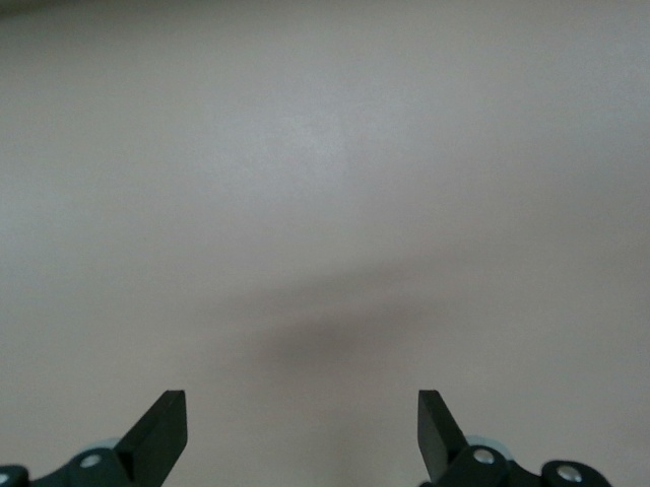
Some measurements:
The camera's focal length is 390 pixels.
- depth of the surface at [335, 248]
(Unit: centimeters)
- Around 58 cm.
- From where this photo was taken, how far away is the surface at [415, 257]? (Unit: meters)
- The depth is 0.59 m.
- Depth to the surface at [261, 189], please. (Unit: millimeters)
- Maybe 569 mm.
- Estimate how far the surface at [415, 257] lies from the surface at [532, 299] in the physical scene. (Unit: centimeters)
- Close to 19 cm.
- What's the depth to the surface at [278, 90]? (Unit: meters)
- The surface at [278, 90] sits about 0.55 m away.
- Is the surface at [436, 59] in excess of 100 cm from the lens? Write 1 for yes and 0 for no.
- 0
